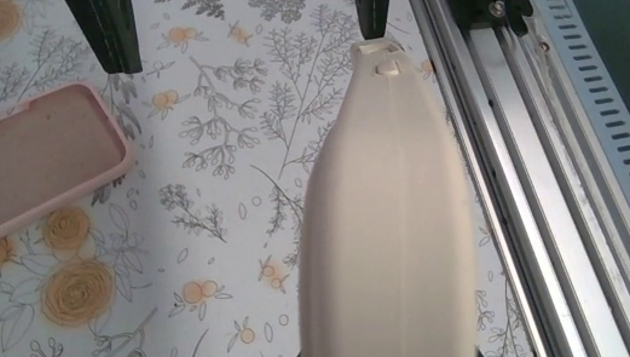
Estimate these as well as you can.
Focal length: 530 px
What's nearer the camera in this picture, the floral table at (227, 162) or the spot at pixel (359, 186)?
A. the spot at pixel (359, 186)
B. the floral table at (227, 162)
A.
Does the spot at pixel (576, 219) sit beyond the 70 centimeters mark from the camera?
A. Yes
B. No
B.
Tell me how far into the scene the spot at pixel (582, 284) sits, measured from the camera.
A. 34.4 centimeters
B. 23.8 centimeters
A.
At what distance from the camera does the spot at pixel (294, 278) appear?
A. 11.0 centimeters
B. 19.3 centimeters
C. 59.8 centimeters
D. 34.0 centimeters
D.
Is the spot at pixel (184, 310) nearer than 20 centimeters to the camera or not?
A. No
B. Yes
A.
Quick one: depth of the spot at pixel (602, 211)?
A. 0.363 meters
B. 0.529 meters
A.
